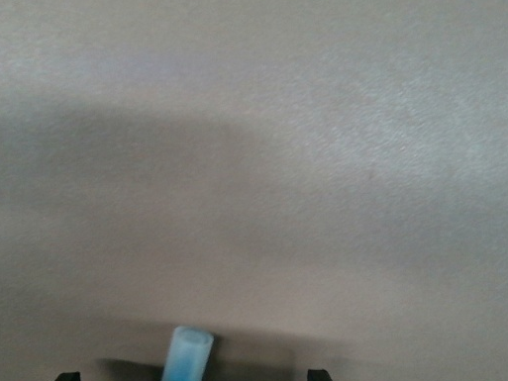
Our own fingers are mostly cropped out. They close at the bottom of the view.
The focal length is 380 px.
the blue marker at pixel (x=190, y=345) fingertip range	2.1 centimeters
